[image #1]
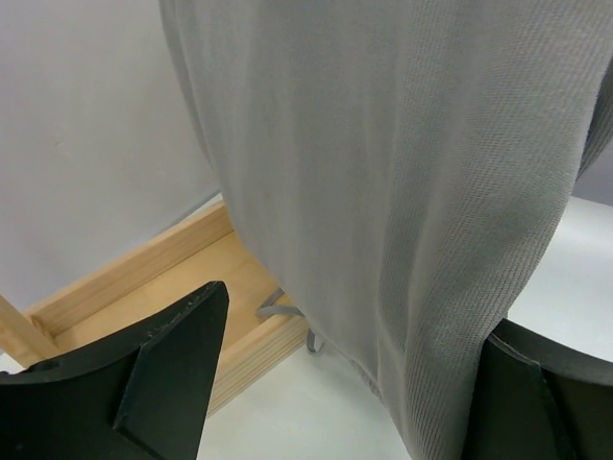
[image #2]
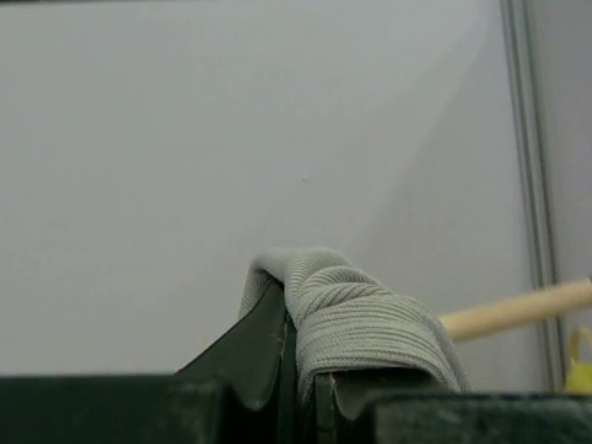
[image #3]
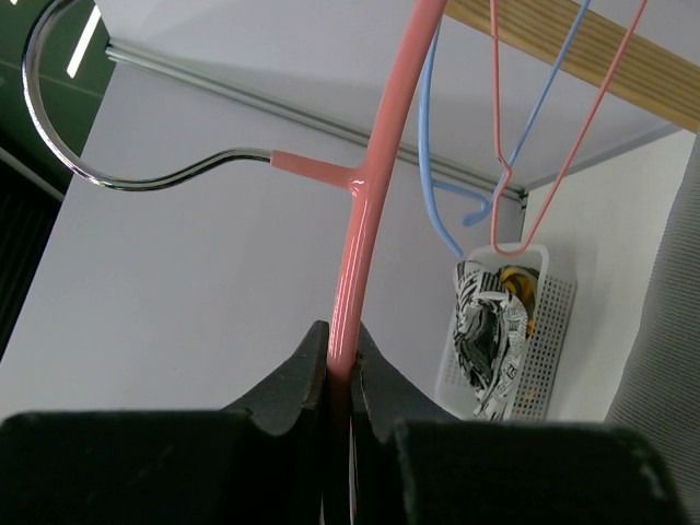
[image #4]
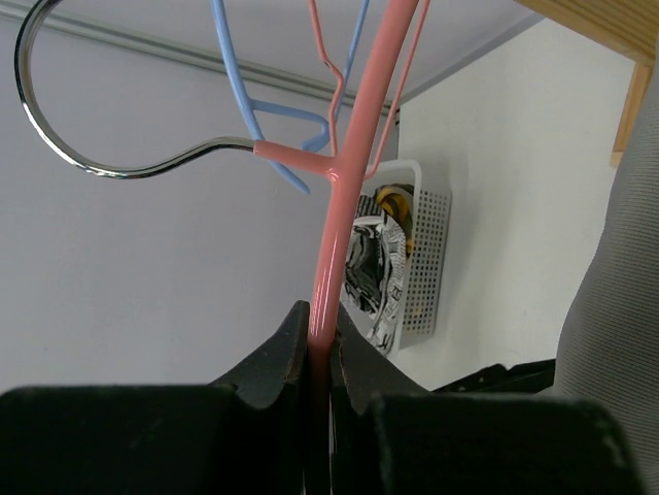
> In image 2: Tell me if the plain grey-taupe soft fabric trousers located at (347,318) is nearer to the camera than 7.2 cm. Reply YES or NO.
NO
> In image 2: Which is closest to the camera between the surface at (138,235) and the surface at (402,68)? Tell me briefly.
The surface at (138,235) is closer.
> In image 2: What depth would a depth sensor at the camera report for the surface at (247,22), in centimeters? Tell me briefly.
About 66.6 cm from the camera.
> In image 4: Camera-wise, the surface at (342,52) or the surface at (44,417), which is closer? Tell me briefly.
That would be the surface at (44,417).
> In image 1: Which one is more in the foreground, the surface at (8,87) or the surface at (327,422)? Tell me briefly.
The surface at (327,422), it seems.
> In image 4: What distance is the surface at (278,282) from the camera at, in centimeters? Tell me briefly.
87.3 cm or so.
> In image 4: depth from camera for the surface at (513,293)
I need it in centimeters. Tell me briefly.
Estimated at 58.5 cm.
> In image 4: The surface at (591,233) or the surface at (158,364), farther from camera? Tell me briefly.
The surface at (158,364), by depth.
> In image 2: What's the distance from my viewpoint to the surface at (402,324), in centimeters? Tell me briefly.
Depth: 9.7 cm.
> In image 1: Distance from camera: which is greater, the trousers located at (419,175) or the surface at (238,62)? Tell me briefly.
The farther one is the surface at (238,62).
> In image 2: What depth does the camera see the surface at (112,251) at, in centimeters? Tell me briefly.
Maybe 63.3 cm.
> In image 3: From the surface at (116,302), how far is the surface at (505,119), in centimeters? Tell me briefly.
I get 80.1 cm.
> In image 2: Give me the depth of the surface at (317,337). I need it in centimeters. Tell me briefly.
Depth: 9.5 cm.
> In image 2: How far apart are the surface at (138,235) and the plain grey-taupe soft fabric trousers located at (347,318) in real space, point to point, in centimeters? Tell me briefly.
It comes to 57.3 cm.
